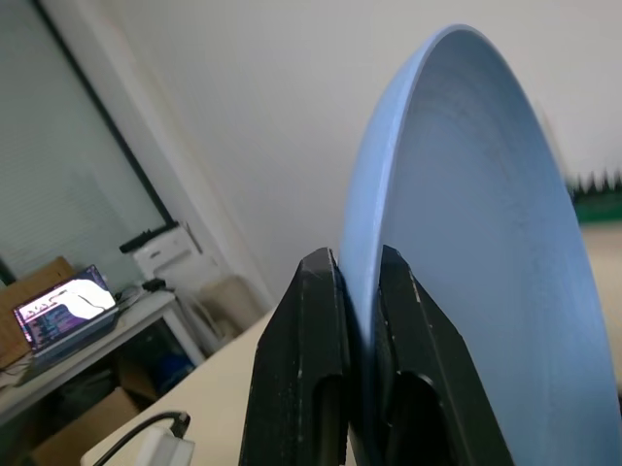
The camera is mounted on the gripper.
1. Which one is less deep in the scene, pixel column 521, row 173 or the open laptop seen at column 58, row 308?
pixel column 521, row 173
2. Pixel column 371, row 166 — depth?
80 millimetres
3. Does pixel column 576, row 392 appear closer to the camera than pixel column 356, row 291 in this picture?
no
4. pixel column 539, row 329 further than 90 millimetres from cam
yes
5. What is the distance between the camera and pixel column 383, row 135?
81 millimetres
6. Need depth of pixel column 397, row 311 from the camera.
66 millimetres
